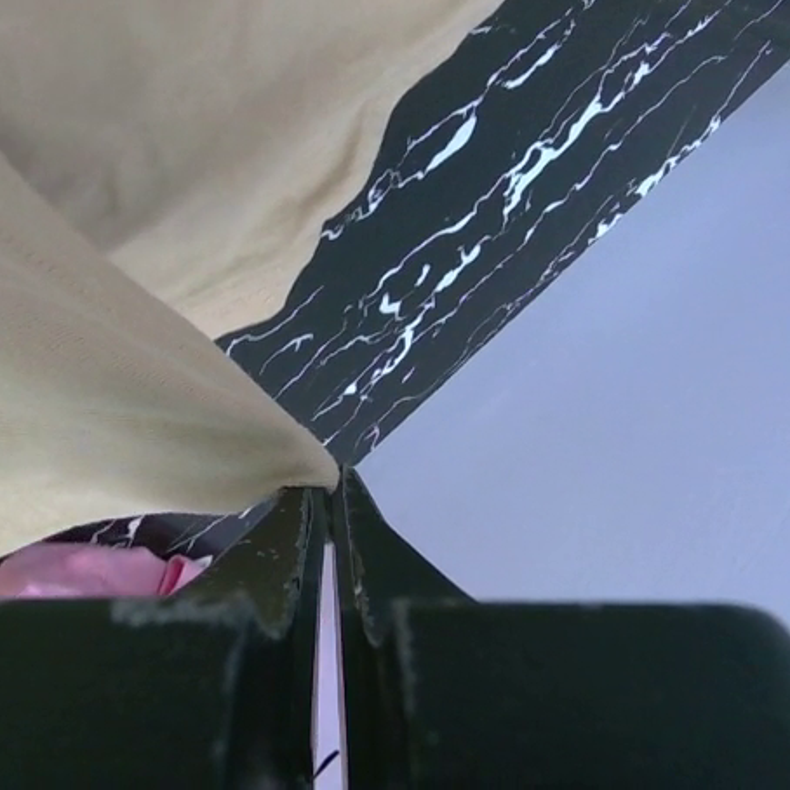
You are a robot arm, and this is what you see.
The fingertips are 10.5 cm off the table.
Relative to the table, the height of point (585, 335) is 1.7 cm.
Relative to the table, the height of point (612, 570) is 12.6 cm.
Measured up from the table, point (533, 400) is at 2.5 cm.
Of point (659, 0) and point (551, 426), point (551, 426) is higher.
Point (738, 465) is 13.0 cm above the table.
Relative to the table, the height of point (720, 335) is 7.2 cm.
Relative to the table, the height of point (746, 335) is 8.2 cm.
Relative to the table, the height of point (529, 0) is 0.0 cm.
